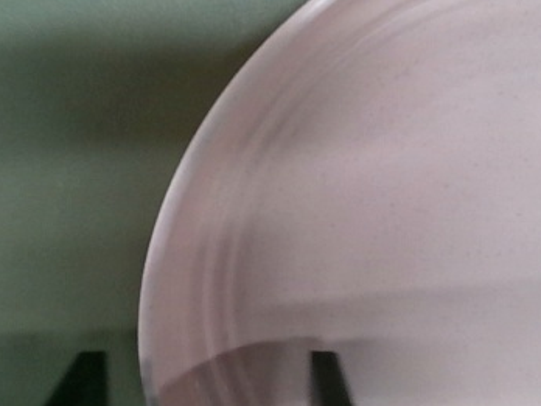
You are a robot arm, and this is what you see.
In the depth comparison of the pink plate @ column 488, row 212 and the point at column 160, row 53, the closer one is the point at column 160, row 53.
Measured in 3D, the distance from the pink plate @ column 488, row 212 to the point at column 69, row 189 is 105 mm.
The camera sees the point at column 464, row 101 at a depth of 145 mm.
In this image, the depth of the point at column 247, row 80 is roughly 125 mm.
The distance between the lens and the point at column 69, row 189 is 144 mm.
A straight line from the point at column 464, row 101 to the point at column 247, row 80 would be 55 mm long.
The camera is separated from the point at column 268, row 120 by 143 mm.
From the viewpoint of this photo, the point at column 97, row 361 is 155 mm away.
